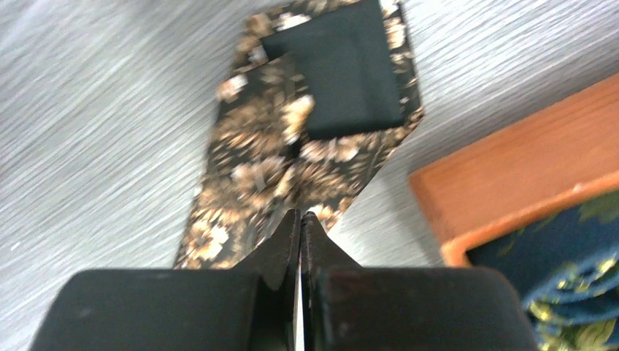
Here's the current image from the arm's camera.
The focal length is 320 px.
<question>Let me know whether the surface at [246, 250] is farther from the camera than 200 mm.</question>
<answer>no</answer>
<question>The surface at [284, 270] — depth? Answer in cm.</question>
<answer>~7.8 cm</answer>
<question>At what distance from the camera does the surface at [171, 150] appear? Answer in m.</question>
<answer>~0.147 m</answer>
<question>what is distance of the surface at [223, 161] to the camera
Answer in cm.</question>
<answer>~14.2 cm</answer>
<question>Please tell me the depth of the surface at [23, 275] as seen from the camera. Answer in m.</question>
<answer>~0.189 m</answer>
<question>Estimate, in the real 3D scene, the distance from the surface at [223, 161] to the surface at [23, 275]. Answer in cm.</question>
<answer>~15.7 cm</answer>
